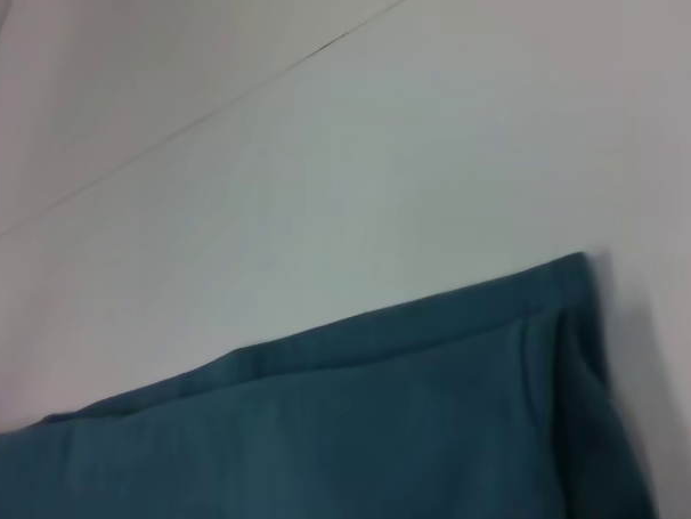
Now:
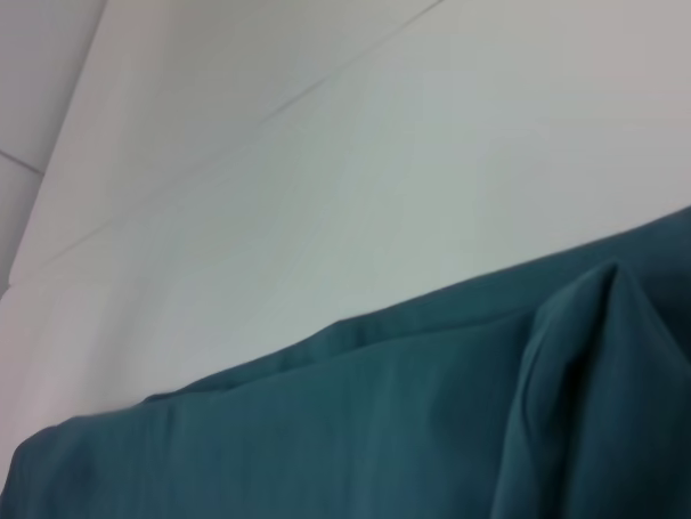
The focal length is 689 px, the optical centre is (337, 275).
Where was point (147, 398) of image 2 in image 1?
[45, 418]
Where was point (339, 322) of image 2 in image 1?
[238, 350]
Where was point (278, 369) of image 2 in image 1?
[177, 395]
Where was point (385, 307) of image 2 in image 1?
[285, 337]
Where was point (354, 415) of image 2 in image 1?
[246, 450]
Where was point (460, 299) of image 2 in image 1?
[354, 334]
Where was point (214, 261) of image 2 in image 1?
[120, 277]
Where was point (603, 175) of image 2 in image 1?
[489, 219]
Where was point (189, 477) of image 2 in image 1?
[82, 506]
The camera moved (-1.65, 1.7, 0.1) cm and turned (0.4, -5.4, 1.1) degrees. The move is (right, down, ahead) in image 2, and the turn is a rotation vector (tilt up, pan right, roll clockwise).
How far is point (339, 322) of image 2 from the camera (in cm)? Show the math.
Match in image 1: (238, 350)
Lens distortion: small
Without the rotation = (238, 350) rotated by (-0.4, 5.4, -1.1) degrees = (305, 355)
Parallax in x = 305 − 339 = -34 px
Pixels from centre = 305 − 337 = -32 px
Depth = (focal length × move right − pixels from centre × move ahead) / parallax = (689 × (-1.65) − (-32) × 0.1) / (-34) = (-1136.85 − (-3.2)) / (-34) = -1133.65 / (-34) = 33.3 cm
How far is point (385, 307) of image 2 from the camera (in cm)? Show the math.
Match in image 1: (285, 337)
Lens distortion: small
Without the rotation = (285, 337) rotated by (-0.4, 5.4, -1.1) degrees = (351, 342)
Parallax in y = 342 − 307 = 35 px
Pixels from centre = 342 − 275 = 67 px
Depth = (focal length × move down − pixels from centre × move ahead) / parallax = (689 × 1.7 − 67 × 0.1) / 35 = (1171.3 − 6.7) / 35 = 1164.6 / 35 = 33.3 cm
